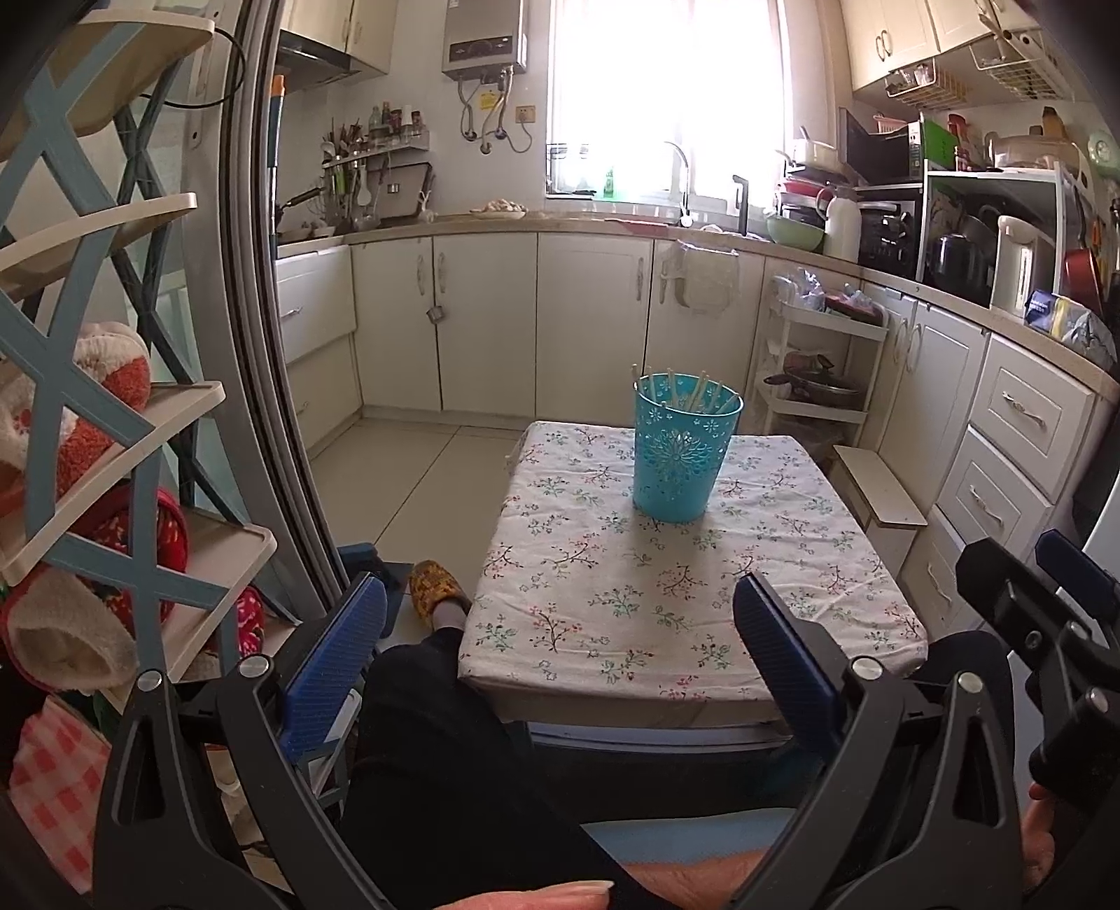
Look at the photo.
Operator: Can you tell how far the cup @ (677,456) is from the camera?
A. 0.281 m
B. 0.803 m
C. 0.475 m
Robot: C
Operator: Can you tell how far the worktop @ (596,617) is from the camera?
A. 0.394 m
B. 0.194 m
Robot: A
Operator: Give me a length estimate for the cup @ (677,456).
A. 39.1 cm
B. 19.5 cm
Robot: B
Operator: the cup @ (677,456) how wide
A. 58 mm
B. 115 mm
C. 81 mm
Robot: B
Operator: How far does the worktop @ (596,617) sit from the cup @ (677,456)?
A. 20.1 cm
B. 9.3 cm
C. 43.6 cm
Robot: A
